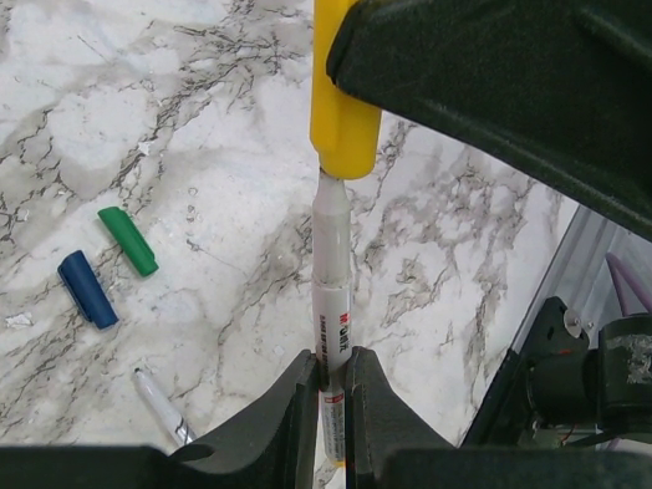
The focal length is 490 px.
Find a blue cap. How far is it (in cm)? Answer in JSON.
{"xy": [86, 289], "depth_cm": 25.0}
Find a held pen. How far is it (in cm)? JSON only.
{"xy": [331, 264], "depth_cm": 11.1}
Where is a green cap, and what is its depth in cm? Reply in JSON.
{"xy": [127, 240], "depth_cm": 26.7}
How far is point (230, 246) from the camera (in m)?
0.312
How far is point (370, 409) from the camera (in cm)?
9.5
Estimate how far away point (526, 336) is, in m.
0.463
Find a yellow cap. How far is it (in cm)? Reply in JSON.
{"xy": [344, 107], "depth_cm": 8.1}
